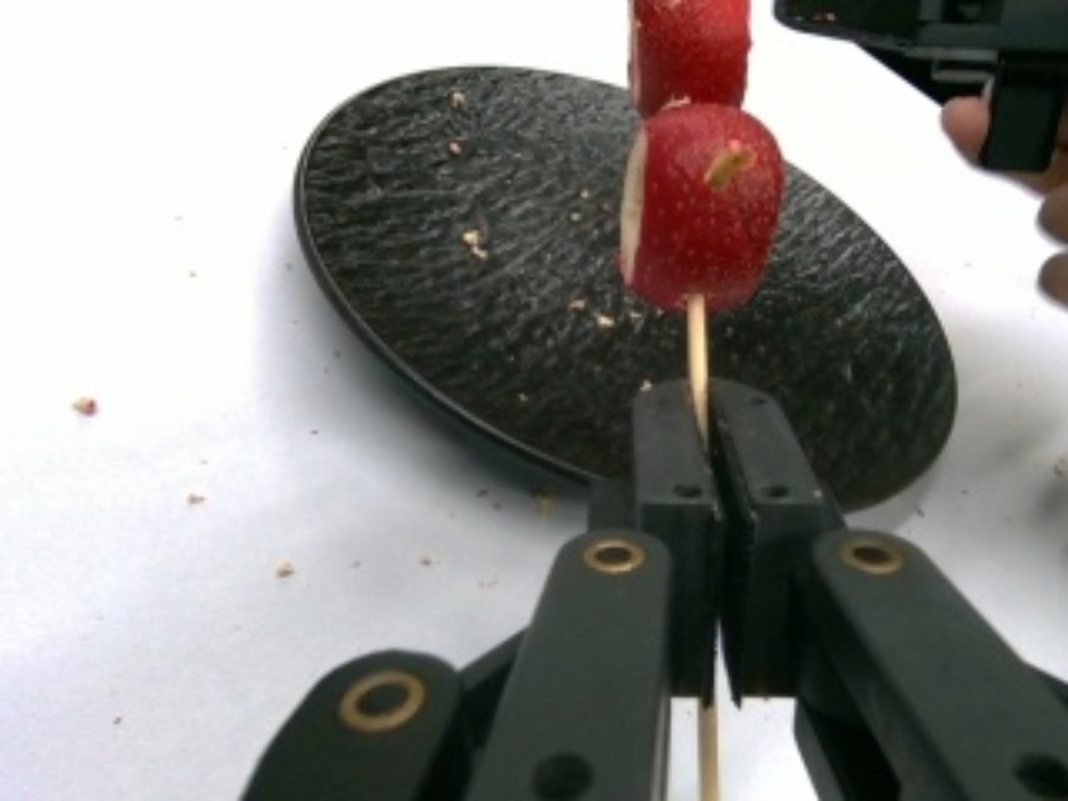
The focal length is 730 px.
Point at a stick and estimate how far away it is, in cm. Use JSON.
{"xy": [699, 372], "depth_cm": 11.3}
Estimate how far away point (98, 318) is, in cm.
16.4
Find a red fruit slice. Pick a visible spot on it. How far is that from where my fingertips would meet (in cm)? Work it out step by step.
Where the fingertips would meet: pixel (690, 442), depth ≈ 11.2 cm
Red fruit slice: pixel (705, 175), depth ≈ 9.7 cm
Forward = object depth - fingertip depth = 9.7 - 11.2 = -1.5 cm
Right of the fingertips ≈ 0.1 cm
Down from the fingertips ≈ -3.7 cm
Distance = √(forward² + right² + down²) = √((-1.5)² + 0.1² + (-3.7)²) = 4.0 cm
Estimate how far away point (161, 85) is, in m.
0.233
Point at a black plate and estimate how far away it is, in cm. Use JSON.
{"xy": [468, 148], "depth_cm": 24.2}
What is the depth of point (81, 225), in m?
0.182
